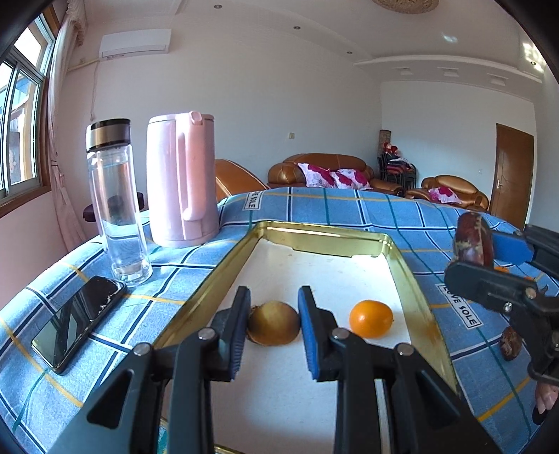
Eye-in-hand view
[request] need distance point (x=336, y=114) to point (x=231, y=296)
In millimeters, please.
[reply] Around 3711 millimeters.
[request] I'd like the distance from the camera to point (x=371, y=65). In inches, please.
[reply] Maybe 118.8 inches.
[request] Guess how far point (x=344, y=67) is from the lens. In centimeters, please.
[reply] I'd estimate 299.4 centimeters.
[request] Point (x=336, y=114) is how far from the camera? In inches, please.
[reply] The camera is 126.0 inches from point (x=336, y=114).
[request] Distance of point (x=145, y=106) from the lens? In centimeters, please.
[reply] About 168.8 centimeters from the camera.
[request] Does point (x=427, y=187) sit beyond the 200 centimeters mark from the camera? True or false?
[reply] True.
